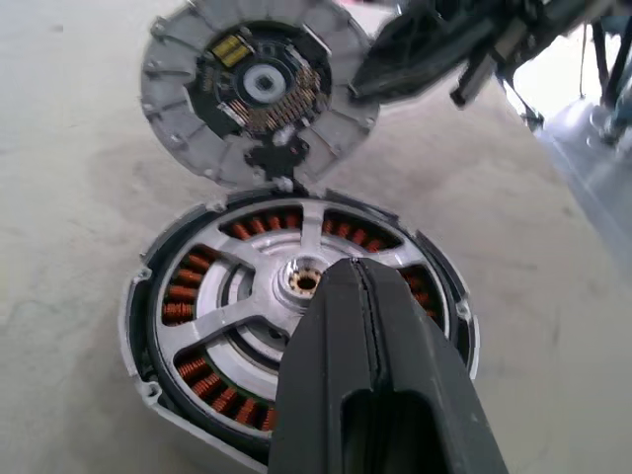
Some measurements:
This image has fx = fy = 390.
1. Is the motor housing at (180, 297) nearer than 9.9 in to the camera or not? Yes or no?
Yes
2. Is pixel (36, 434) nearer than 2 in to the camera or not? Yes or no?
No
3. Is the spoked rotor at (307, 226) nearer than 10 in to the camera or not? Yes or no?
Yes
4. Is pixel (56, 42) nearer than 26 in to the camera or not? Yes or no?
Yes
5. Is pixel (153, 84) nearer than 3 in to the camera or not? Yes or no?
No
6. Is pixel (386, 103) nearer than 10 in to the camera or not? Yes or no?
Yes
